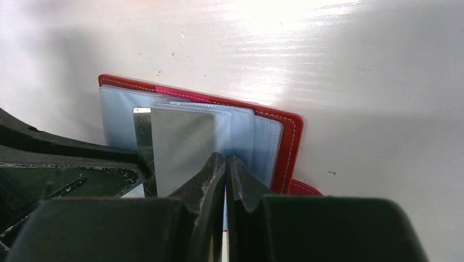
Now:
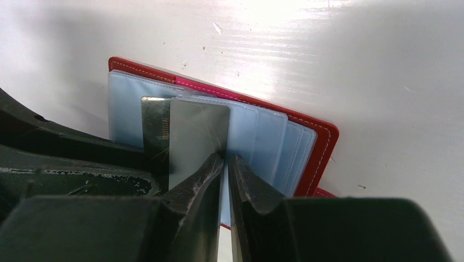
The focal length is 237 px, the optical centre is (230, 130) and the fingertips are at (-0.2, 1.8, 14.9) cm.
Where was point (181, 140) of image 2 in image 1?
[170, 146]
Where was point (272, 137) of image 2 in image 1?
[244, 134]
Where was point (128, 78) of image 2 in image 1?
[115, 91]
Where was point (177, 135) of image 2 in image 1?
[167, 142]
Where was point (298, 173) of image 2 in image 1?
[270, 166]
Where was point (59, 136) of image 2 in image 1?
[51, 143]
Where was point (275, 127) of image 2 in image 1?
[243, 122]
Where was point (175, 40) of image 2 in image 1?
[149, 50]
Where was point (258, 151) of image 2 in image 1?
[235, 148]
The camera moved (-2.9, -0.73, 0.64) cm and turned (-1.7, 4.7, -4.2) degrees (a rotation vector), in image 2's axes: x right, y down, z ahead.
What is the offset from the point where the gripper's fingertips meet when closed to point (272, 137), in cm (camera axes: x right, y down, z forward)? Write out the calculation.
Match in image 1: (244, 134)
Lens distortion: small
Corrected for the turn = (244, 134) rotated by (1.7, -4.7, 4.2) degrees = (224, 127)
Parallax in x = 224 - 272 = -48 px
Pixels from centre = 224 - 230 = -6 px
Depth = (focal length × move right - pixels from centre × move ahead) / parallax = (237 × (-2.9) - (-6) × 0.64) / (-48) = (-687.3 - (-3.84)) / (-48) = -683.46 / (-48) = 14.2 cm
Right of the camera = (x - centre x) × depth / focal length = (272 - 230) × 14.2 / 237 = 2.5 cm
Down from the camera = (y - centre y) × depth / focal length = (137 - 130) × 14.2 / 237 = 0.4 cm
Offset = (right, down, depth) - fingertips = (2.5, 0.4, 14.2) - (-0.2, 1.8, 14.9) = (2.7, -1.4, -0.7) cm
Between the fingers? maybe
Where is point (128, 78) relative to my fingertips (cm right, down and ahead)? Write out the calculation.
Match in image 1: (115, 91)
Lens distortion: small
Corrected for the turn = (115, 91) rotated by (1.7, -4.7, 4.2) degrees = (93, 72)
Parallax in x = 93 - 128 = -35 px
Pixels from centre = 93 - 230 = -137 px
Depth = (focal length × move right - pixels from centre × move ahead) / parallax = (237 × (-2.9) - (-137) × 0.64) / (-35) = (-687.3 - (-87.68)) / (-35) = -599.62 / (-35) = 17.1 cm
Right of the camera = (x - centre x) × depth / focal length = (128 - 230) × 17.1 / 237 = -7.4 cm
Down from the camera = (y - centre y) × depth / focal length = (78 - 130) × 17.1 / 237 = -3.8 cm
Offset = (right, down, depth) - fingertips = (-7.4, -3.8, 17.1) - (-0.2, 1.8, 14.9) = (-7.2, -5.6, 2.2) cm
Between the fingers? no
